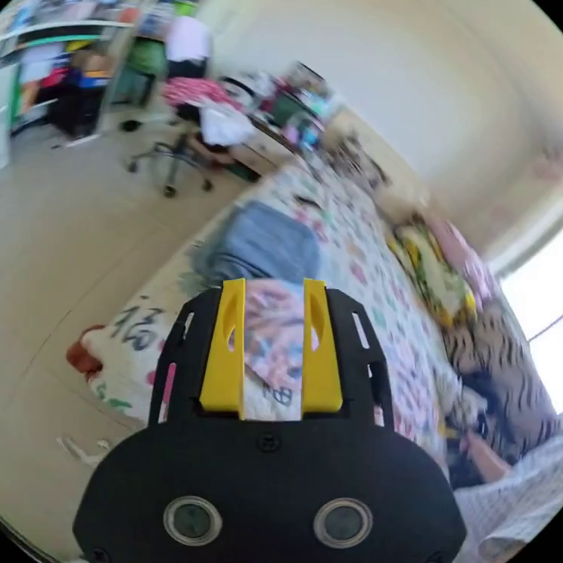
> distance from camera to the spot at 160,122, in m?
The spot at 160,122 sits about 1.629 metres away.
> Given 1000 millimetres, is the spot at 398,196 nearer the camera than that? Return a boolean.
false
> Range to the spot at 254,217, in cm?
Looks like 49.0 centimetres.
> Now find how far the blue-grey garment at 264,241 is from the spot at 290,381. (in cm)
Roughly 30.6 centimetres in a straight line.
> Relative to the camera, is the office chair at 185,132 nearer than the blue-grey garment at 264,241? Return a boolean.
false
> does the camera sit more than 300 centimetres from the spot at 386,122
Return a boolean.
false
